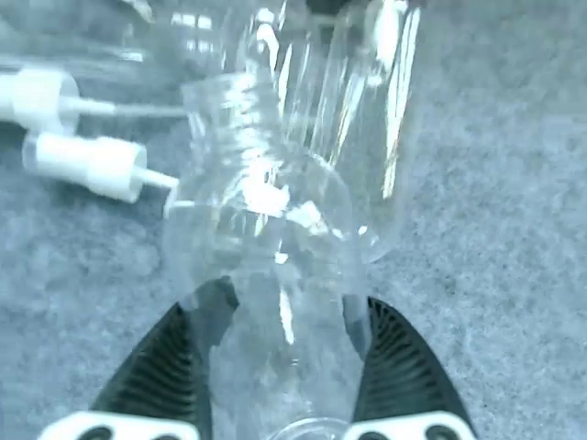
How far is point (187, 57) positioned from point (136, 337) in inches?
4.88

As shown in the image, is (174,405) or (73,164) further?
(73,164)

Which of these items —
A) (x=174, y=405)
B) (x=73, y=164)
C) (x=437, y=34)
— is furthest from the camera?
(x=437, y=34)

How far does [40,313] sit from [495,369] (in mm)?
204

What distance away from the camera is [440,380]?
8.7 cm

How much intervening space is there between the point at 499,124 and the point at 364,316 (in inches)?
5.21

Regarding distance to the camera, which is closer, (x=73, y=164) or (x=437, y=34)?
(x=73, y=164)

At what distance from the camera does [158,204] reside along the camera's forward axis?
181 millimetres

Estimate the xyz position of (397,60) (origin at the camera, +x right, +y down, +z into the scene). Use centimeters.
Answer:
(4.2, -7.2, 18.8)

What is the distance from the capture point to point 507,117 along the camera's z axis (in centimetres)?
19.3

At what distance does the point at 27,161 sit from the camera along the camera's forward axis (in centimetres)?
17.6

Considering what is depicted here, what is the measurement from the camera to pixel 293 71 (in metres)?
0.182

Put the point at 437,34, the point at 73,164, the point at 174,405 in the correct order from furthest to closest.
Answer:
the point at 437,34, the point at 73,164, the point at 174,405

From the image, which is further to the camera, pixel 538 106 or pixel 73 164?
pixel 538 106

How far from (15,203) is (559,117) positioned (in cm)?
24.7

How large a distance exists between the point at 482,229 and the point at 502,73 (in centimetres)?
7.3

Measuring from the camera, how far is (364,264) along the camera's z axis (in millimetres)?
188

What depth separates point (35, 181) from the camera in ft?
0.580

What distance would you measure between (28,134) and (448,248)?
0.613 feet

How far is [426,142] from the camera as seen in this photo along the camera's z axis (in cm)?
19.0

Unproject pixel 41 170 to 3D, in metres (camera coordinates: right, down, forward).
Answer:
(-0.106, -0.020, 0.168)

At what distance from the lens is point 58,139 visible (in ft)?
0.542

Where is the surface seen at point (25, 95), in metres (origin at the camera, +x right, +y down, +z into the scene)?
(-0.106, -0.047, 0.157)
